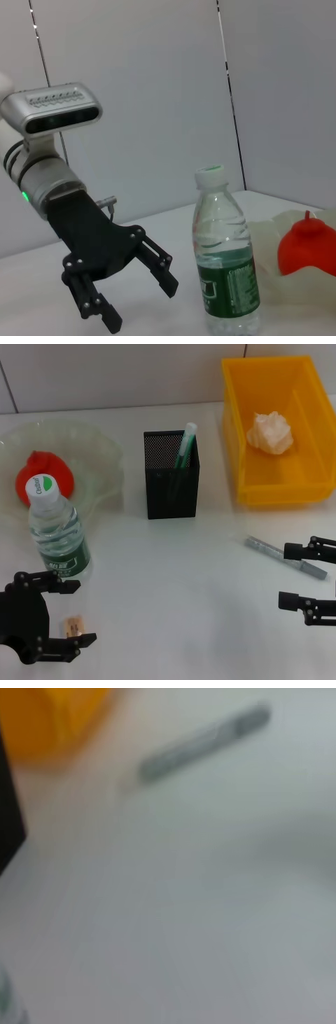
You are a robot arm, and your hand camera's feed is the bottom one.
Edge to edge, the art knife seen at 205,742 spans 0.017 m.
